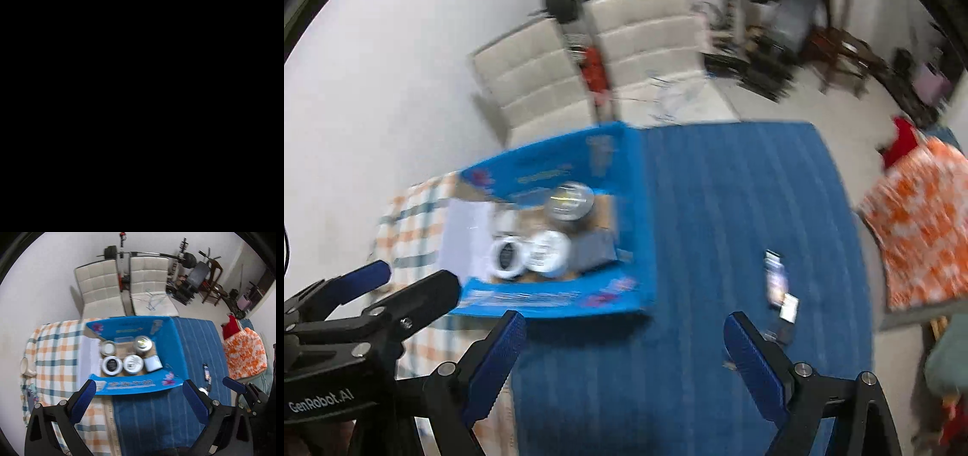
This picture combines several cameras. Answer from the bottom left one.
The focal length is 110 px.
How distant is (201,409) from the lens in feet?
0.215

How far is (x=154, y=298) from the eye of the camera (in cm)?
98.7

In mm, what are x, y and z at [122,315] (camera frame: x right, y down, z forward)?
(-140, -293, 875)

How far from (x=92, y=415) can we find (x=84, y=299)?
1.030 meters

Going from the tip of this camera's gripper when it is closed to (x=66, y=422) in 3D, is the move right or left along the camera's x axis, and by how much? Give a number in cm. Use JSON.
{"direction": "left", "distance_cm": 4.9}

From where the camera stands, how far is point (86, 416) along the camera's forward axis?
31.6 centimetres

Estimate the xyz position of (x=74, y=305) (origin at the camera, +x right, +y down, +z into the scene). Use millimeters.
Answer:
(-734, -499, 970)

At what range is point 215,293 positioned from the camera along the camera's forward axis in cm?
189.8

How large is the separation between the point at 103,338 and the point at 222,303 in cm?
286.9

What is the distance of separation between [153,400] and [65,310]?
1.077m

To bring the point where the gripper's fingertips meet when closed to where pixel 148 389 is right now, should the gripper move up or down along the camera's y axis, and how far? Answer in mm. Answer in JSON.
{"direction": "down", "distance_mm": 80}

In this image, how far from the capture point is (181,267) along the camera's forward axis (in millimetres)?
1547

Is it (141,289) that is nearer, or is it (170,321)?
(170,321)

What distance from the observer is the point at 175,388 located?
382 mm

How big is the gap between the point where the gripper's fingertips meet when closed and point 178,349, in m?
0.244

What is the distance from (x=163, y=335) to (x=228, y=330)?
1.640 metres

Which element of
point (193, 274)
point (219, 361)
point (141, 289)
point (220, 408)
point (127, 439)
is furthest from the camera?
point (193, 274)

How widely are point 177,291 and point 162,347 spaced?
155.0cm

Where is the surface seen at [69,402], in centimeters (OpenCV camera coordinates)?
(-5.8, 4.5, 6.7)

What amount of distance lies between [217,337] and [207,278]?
5.898 feet

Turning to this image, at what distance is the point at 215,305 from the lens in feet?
5.487

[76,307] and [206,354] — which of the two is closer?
[206,354]

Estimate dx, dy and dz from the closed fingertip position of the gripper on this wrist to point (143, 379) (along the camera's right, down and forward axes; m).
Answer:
(0.016, 0.070, 0.230)

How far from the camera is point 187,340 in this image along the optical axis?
47.0cm

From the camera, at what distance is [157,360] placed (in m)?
0.386

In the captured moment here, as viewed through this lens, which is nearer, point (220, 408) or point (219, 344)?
point (220, 408)

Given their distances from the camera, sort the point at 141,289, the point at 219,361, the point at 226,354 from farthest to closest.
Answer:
1. the point at 141,289
2. the point at 226,354
3. the point at 219,361
